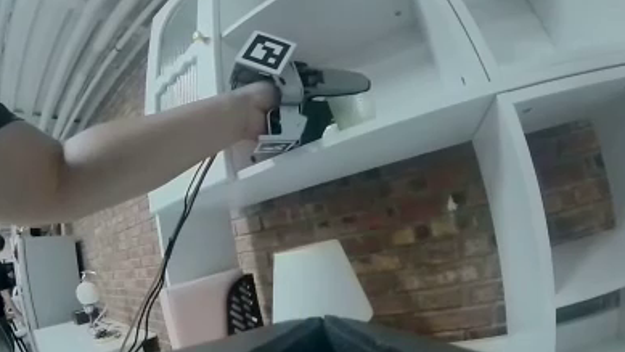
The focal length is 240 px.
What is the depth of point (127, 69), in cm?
129.9
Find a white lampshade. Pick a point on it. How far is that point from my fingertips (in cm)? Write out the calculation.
Where the fingertips would meet: at (308, 315), depth ≈ 10.7 cm
White lampshade: at (315, 280), depth ≈ 43.6 cm
Forward = object depth - fingertip depth = 43.6 - 10.7 = 32.9 cm
Right of the fingertips ≈ -0.7 cm
Down from the fingertips ≈ 9.2 cm
Straight-line distance = √(forward² + right² + down²) = √(32.9² + (-0.7)² + 9.2²) = 34.2 cm
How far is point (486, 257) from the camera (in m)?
0.493
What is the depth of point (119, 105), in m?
1.303
